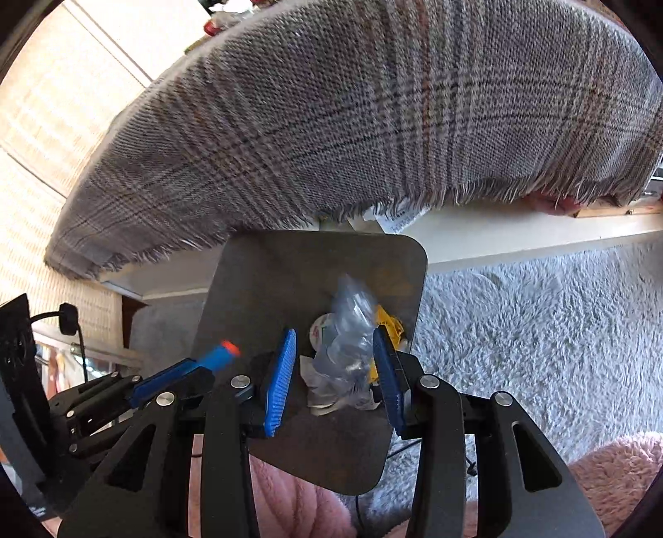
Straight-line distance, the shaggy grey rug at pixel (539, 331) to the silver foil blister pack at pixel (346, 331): 35.6 centimetres.
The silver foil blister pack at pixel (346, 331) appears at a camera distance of 13.7 centimetres.
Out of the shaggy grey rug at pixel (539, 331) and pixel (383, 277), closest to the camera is pixel (383, 277).
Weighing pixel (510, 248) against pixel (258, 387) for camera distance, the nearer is pixel (258, 387).
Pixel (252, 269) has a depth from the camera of 21.6 centimetres.
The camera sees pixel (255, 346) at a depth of 19.1 centimetres.
